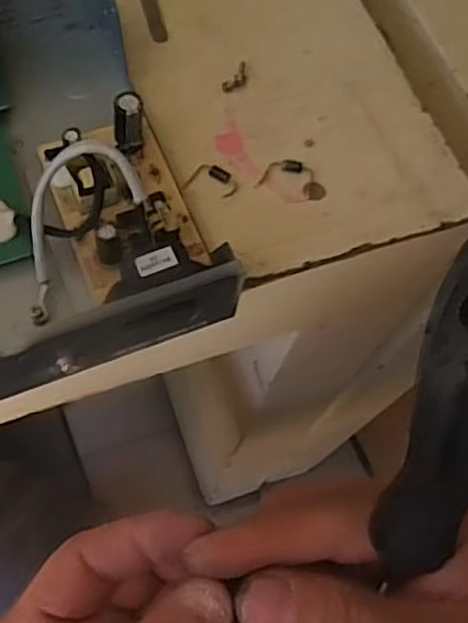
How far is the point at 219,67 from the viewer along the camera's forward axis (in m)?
0.333

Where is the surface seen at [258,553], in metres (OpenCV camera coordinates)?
(0.006, 0.067, 0.194)

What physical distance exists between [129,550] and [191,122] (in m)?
0.197

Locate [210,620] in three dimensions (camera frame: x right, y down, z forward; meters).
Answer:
(-0.007, 0.084, 0.191)

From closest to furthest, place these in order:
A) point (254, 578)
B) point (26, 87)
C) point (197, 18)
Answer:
point (254, 578)
point (26, 87)
point (197, 18)

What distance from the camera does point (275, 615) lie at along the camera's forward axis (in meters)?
0.191

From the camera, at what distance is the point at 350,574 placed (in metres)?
0.202

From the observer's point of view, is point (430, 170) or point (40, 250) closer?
point (40, 250)

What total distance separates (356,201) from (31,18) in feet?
0.593

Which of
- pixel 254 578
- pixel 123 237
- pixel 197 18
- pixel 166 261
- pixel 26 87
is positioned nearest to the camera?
pixel 254 578

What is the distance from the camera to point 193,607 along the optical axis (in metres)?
0.191

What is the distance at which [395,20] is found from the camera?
38.0cm

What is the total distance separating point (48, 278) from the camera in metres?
0.273

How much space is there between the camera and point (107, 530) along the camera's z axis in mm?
211

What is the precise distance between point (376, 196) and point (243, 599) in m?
0.188

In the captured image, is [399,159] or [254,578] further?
[399,159]

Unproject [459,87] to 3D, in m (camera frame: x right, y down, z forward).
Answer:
(0.114, -0.115, 0.354)

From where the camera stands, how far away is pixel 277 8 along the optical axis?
35.1cm

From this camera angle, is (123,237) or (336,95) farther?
(336,95)

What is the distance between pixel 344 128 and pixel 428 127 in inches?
1.56

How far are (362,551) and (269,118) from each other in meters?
0.205

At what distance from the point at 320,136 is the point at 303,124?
1.0cm

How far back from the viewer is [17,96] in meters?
0.308
